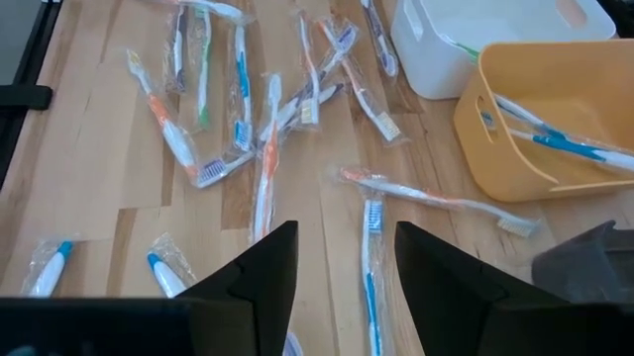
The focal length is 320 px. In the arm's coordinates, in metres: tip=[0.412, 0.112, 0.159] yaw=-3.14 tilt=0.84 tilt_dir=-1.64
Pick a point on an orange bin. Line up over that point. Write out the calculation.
Orange bin: pixel (567, 79)
Where the gripper would land: (314, 298)
Error right in the picture: about 0.270 m
Error up in the picture: about 0.222 m
Picture right, in the arm's axes = (cos(yaw), sin(yaw)) = (cos(-3.14), sin(-3.14)) = (-1.000, -0.002)
Picture up, in the arm's axes = (-sin(yaw), cos(yaw)) = (0.002, -1.000)
Move = error right * picture right + error up * picture up = 0.270 * (-1.000, -0.002) + 0.222 * (0.002, -1.000) = (-0.270, -0.223) m
Target = tip + move = (0.412, 0.112) + (-0.270, -0.223) = (0.142, -0.111) m
Distance to move = sqrt((-0.270)^2 + (-0.223)^2) = 0.350 m
Lined up before moving (within 0.02 m)? 0.350 >= 0.02, so no
